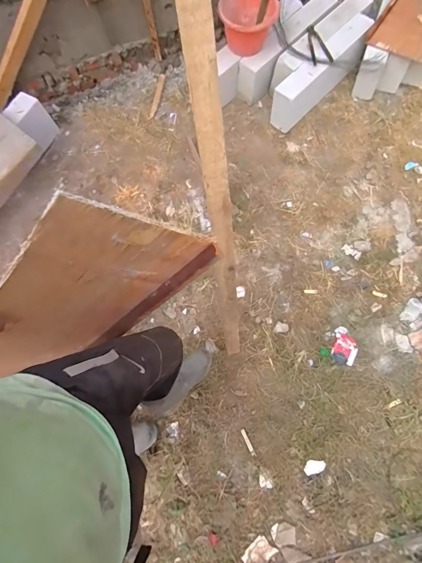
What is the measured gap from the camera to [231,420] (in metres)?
1.205

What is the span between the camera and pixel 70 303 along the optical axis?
1.944 ft

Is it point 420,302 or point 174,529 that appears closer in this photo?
point 174,529

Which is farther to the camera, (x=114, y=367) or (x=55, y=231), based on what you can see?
(x=114, y=367)

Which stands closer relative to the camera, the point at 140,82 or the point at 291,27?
the point at 291,27

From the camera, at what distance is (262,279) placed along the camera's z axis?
4.426 ft

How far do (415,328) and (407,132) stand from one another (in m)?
0.907

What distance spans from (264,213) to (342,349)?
650 millimetres

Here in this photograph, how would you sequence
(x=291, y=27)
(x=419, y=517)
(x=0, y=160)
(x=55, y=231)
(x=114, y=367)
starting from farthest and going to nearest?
(x=291, y=27) > (x=0, y=160) > (x=419, y=517) > (x=114, y=367) > (x=55, y=231)

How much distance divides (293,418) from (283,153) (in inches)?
45.46

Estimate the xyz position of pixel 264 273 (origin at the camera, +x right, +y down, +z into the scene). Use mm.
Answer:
(226, -34, 1350)

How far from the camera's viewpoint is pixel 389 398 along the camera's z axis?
1.154 metres

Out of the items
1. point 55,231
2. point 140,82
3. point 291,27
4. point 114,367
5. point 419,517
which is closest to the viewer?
point 55,231

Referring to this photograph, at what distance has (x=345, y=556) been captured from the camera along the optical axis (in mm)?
1037

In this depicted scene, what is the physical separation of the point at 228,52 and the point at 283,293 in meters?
1.102

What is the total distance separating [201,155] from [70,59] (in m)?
1.204

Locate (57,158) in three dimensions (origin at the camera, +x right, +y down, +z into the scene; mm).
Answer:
(-726, -584, 1519)

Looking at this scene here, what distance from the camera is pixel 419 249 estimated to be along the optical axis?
1325mm

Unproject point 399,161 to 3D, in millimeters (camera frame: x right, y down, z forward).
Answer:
(849, -544, 1446)

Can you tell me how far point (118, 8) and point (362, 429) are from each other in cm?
194.3

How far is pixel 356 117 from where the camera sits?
4.970 ft

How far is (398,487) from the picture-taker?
1062 mm

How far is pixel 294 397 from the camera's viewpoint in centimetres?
120.2
